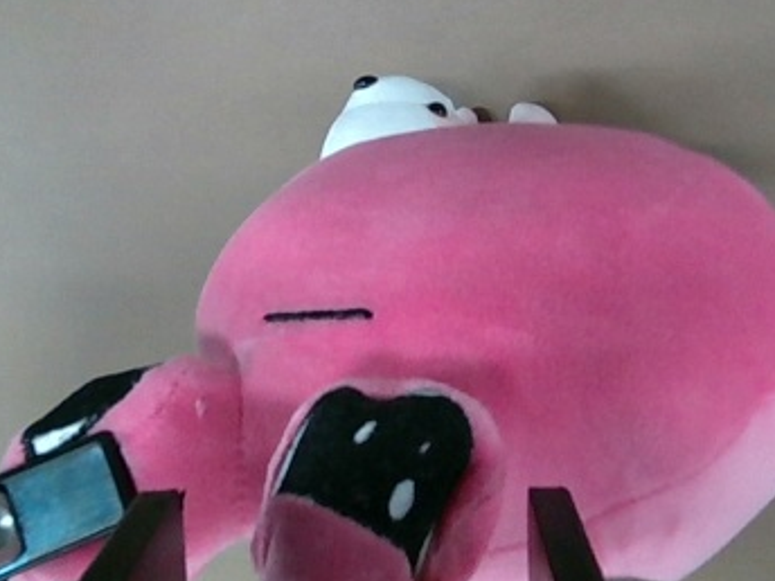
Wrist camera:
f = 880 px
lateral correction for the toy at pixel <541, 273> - Right
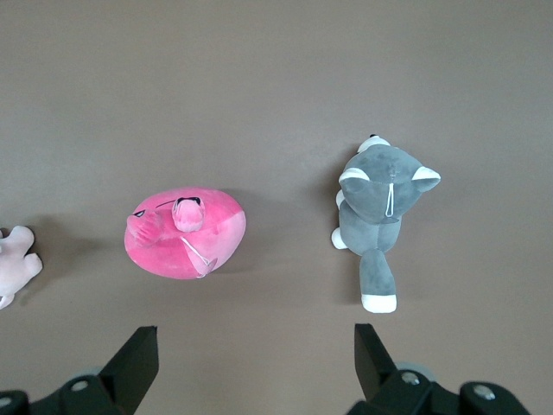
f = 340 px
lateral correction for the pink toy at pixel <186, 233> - Left
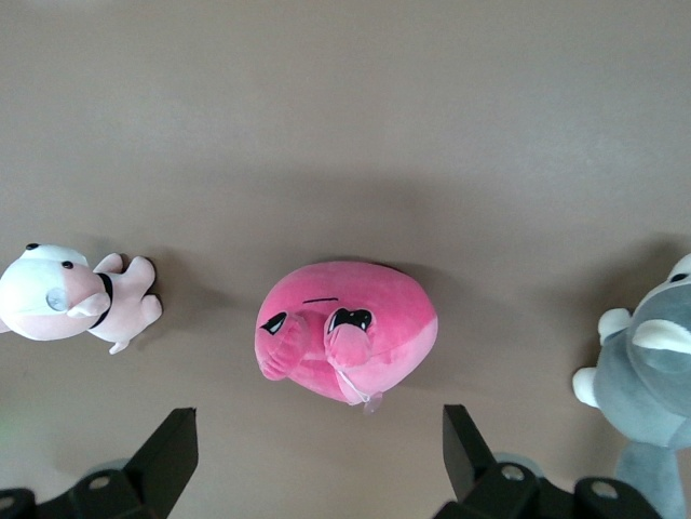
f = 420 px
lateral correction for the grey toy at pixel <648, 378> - Right
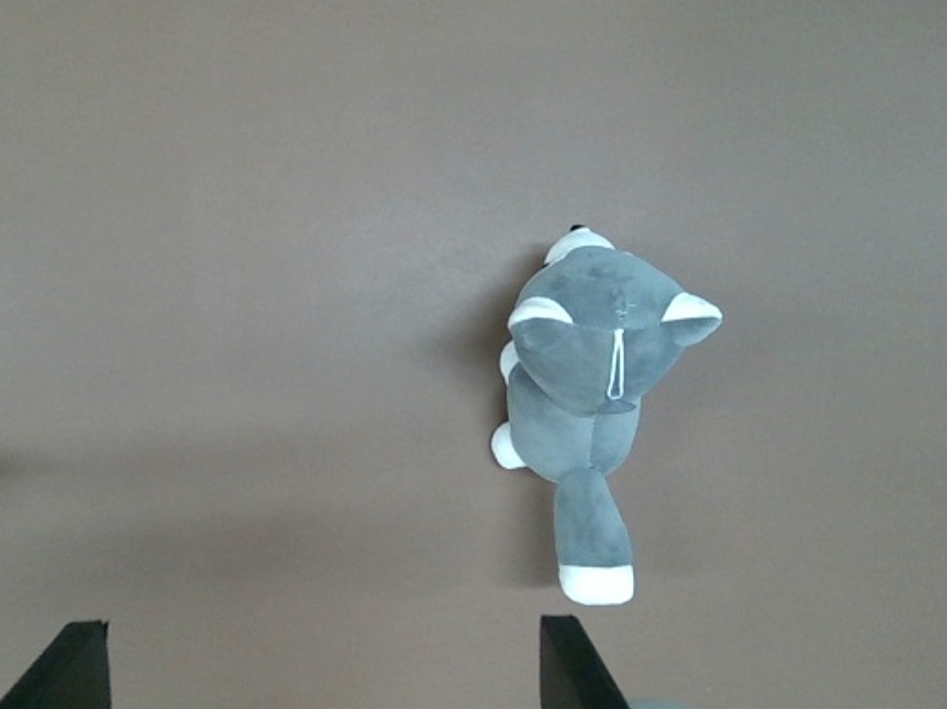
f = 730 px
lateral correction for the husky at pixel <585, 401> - Right
